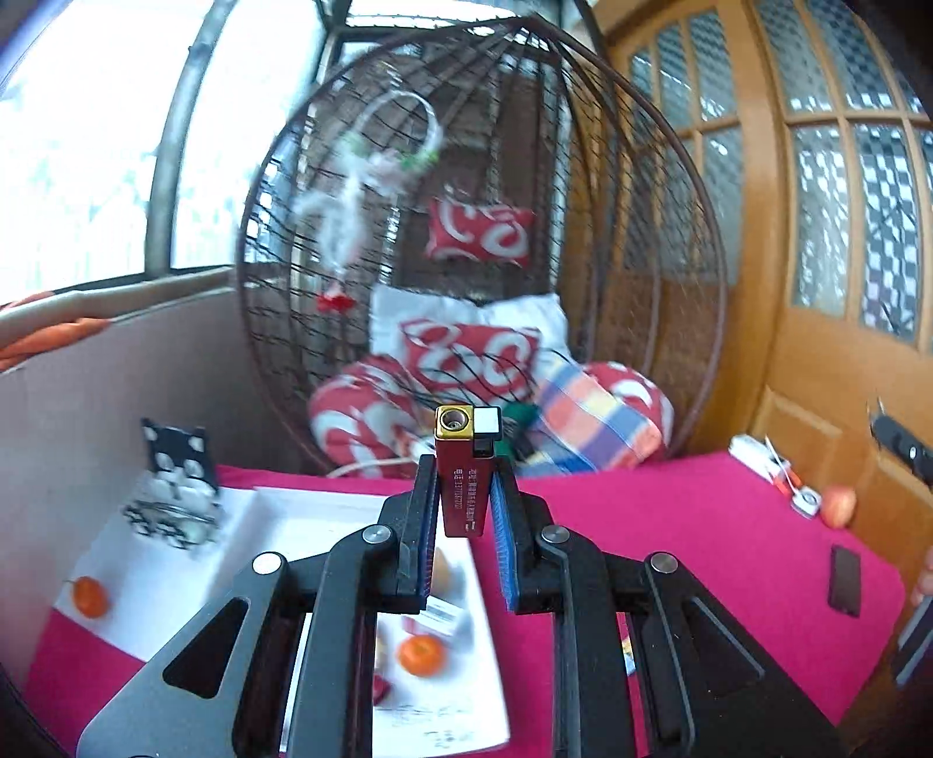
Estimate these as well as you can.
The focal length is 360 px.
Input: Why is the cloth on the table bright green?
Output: The cloth on the table is actually bright pink, not green.
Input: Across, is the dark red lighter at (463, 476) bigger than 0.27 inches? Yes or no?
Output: Yes.
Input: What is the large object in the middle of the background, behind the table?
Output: It is a woven, egg-shaped hanging chair with cushions in it.
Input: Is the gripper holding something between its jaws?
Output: Yes, the gripper is holding a small red lighter.
